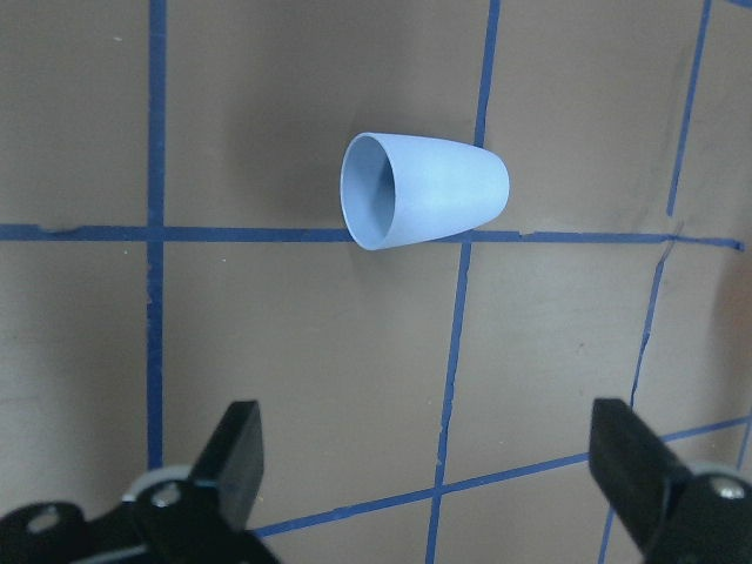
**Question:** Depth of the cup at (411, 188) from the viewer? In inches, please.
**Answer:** It's roughly 13.5in from the lens.

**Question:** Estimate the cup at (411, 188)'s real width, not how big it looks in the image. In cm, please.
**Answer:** Something like 6.8cm.

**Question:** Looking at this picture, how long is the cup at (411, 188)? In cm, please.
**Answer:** About 12.0cm.

